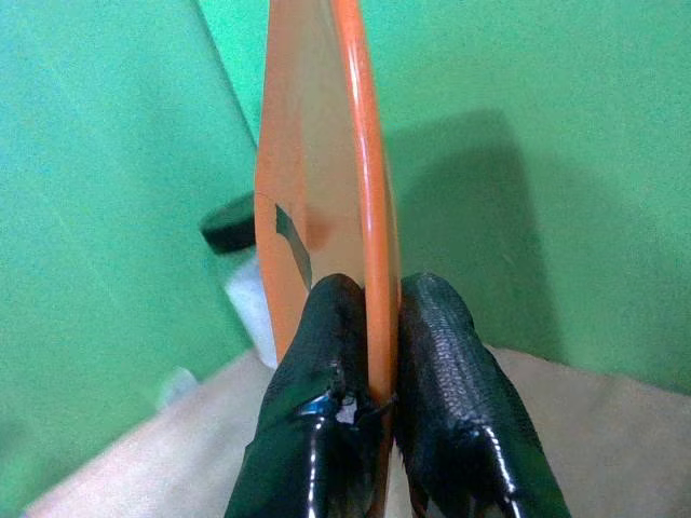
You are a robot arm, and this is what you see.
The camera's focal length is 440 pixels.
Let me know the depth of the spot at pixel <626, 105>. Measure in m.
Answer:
0.204 metres
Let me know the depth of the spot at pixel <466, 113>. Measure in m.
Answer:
0.266 metres
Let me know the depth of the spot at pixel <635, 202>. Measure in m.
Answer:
0.223 metres
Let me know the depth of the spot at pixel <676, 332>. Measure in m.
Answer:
0.242 metres
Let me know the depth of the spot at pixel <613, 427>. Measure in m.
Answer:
0.255 metres
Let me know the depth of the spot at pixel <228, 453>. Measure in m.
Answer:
0.348 metres
